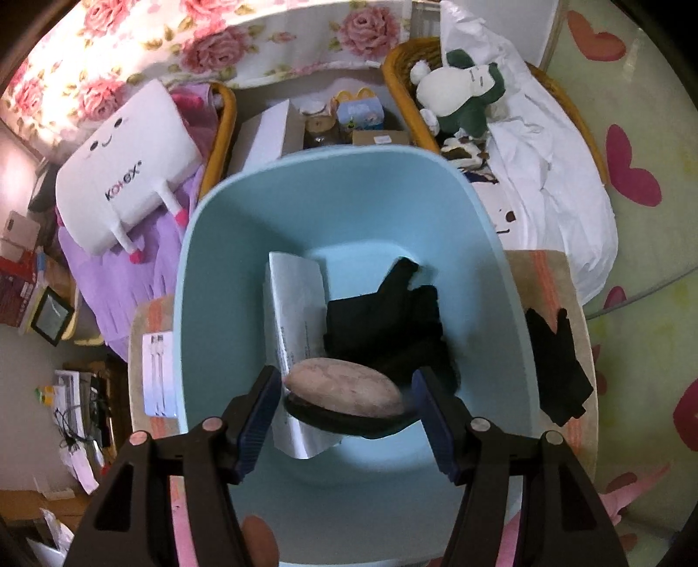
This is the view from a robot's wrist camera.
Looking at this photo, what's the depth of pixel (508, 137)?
Somewhere near 40.3 cm.
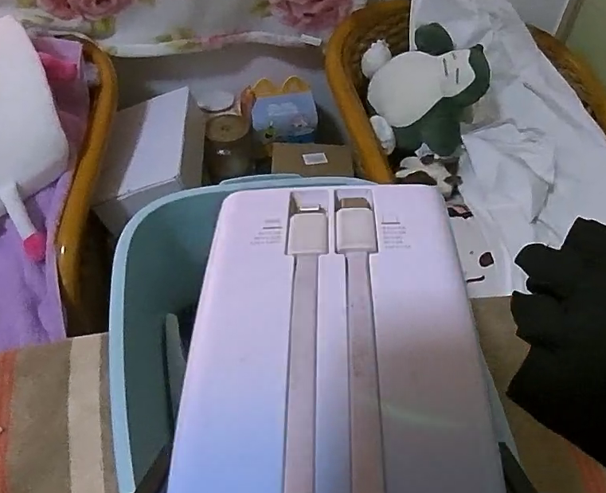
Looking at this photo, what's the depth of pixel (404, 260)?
Somewhere near 12.4 cm.
